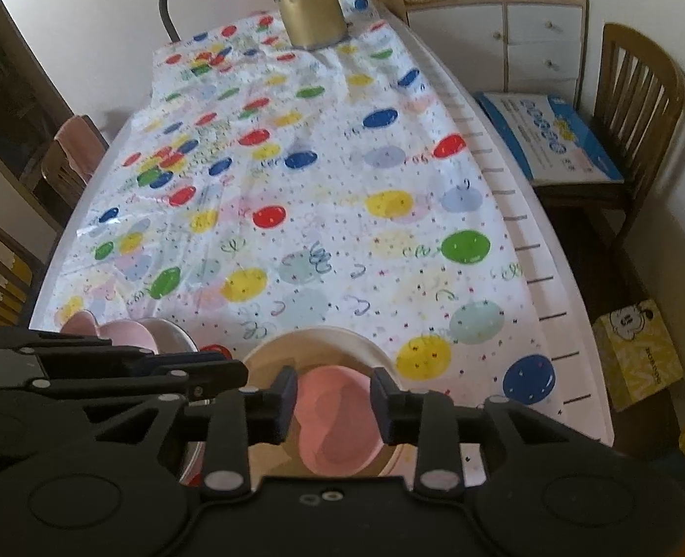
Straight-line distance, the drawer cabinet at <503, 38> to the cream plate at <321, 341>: 105.5 cm.
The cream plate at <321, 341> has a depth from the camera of 23.4 cm.
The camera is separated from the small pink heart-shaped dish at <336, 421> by 22.2 cm.
